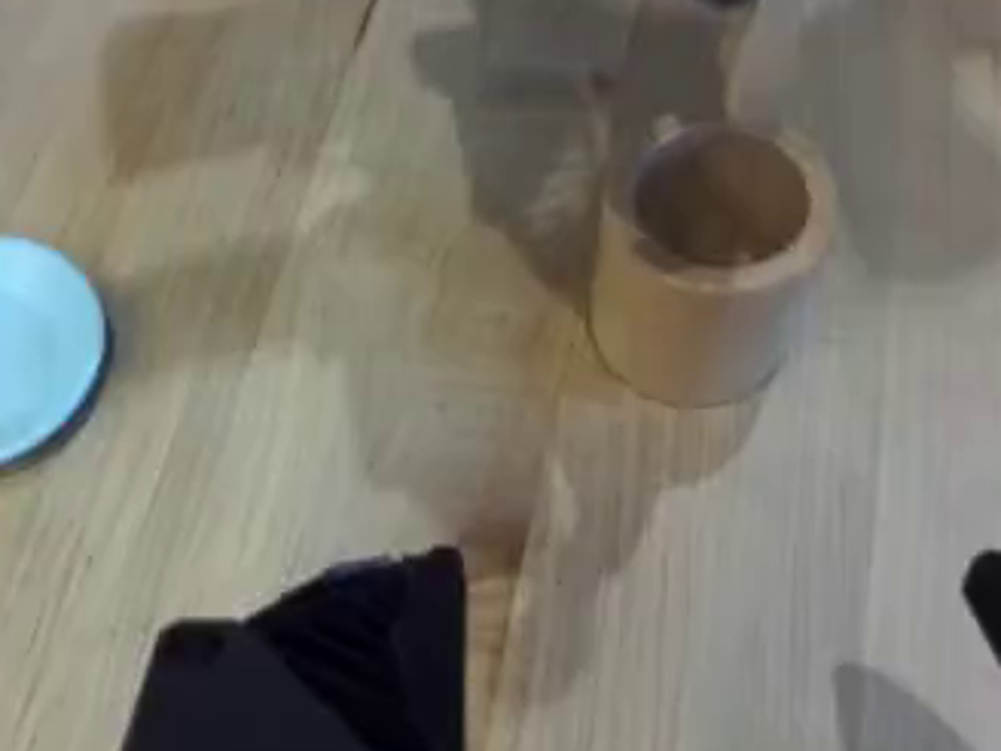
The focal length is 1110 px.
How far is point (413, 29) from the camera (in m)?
0.382
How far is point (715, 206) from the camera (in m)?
0.313
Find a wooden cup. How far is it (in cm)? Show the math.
Pixel: (724, 206)
Edges: (681, 403), (736, 127)
Span in pixels = √((736 - 681)² + (403 - 127)²) = 281 px
True span ≈ 7.4 cm
Depth = focal length · true span / span in pixels = 1110 · 7.4 / 281 = 29.2 cm
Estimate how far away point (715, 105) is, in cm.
36.3
